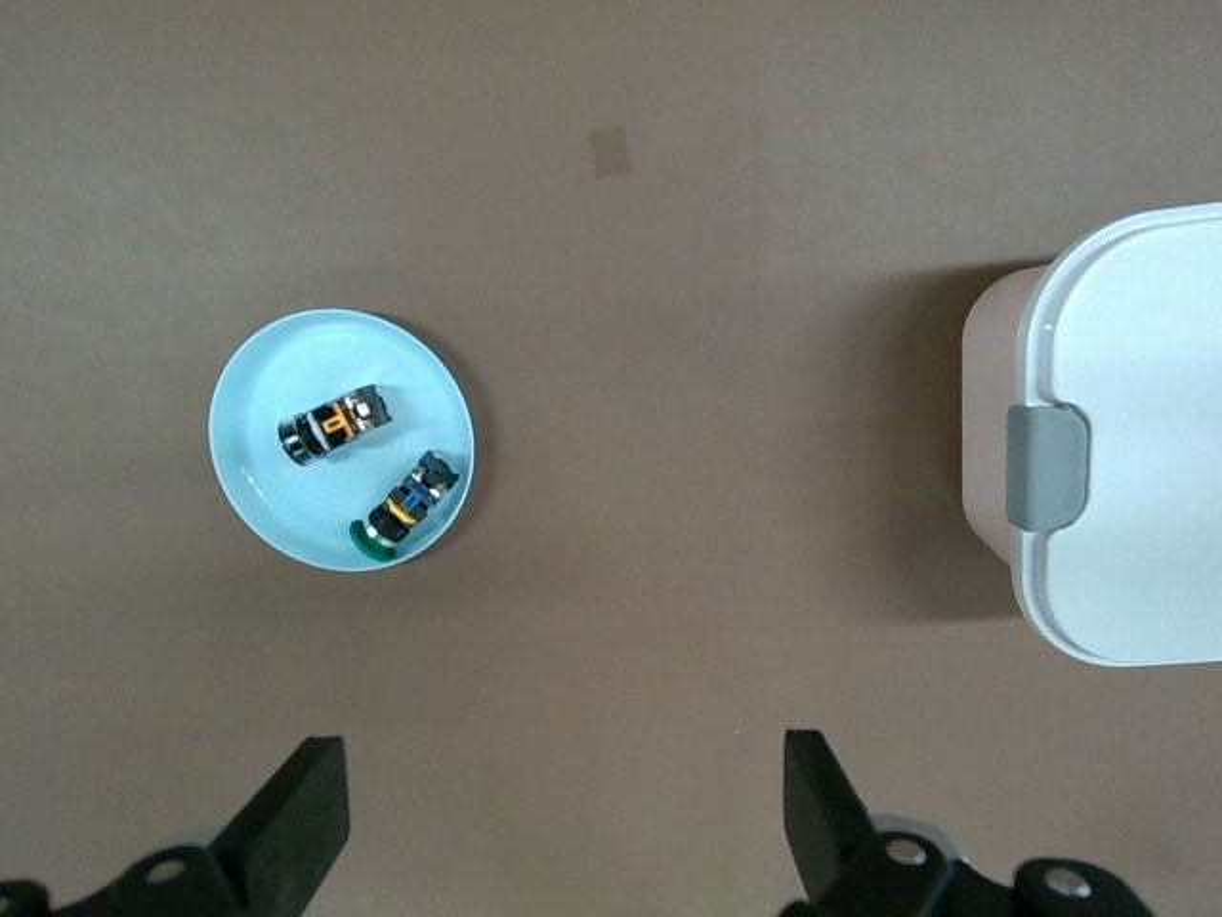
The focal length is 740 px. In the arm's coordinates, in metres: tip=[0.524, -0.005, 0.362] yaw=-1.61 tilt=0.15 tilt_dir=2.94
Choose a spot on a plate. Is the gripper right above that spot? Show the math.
Plate: at (268, 497)
Spot straight below the gripper: (614, 430)
Gap right in the image ~ -0.253 m
Gap up in the image ~ -0.046 m
Image right, in the arm's axes = (cos(yaw), sin(yaw)) = (cos(-1.61), sin(-1.61)) = (-0.039, -0.999)
Image up, in the arm's axes = (-sin(yaw), cos(yaw)) = (0.999, -0.039)
Move = gap right * image right + gap up * image up = -0.253 * (-0.039, -0.999) + (-0.046) * (0.999, -0.039) = (-0.036, 0.255) m
Target = tip + move = (0.524, -0.005) + (-0.036, 0.255) = (0.488, 0.250) m
Distance to move = sqrt((-0.036)**2 + 0.255**2) = 0.258 m
Lined up (within 0.02 m)? 0.258 >= 0.02, so no
